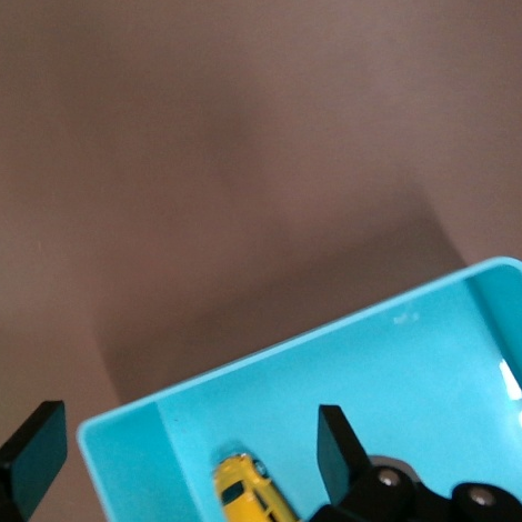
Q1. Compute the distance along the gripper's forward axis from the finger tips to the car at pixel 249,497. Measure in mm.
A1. 167 mm ahead.

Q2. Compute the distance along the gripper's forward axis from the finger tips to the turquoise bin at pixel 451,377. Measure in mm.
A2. 160 mm ahead.

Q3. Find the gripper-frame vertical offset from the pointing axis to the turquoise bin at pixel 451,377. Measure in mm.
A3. Go 52 mm down.

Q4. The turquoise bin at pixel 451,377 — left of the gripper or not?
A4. No

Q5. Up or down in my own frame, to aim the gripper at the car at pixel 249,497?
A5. Go down.

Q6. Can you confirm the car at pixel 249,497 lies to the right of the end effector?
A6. Yes

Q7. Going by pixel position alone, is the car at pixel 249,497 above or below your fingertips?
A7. In the photo, the car at pixel 249,497 is below the fingertips.

